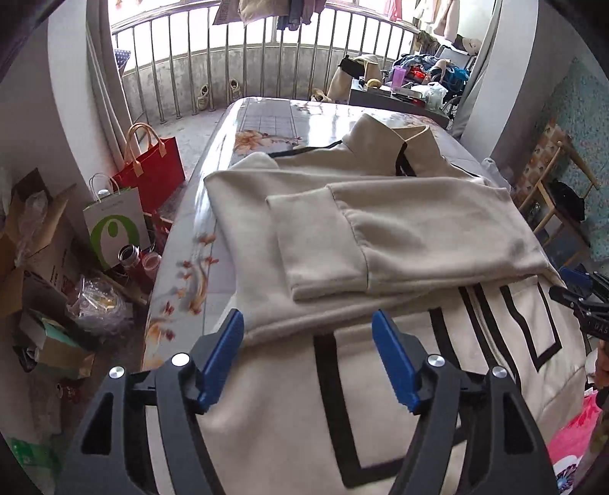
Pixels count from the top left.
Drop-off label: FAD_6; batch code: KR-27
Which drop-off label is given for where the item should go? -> The drop-off label given is FAD_6.
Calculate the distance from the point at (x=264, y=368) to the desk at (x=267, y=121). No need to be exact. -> 0.42 meters
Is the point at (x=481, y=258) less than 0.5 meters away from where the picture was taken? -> yes
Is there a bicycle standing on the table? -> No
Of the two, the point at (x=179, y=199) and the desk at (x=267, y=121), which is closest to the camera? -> the desk at (x=267, y=121)
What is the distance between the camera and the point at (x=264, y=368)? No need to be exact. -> 0.15 meters
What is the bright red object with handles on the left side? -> A handbag
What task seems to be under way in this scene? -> Folding a garment
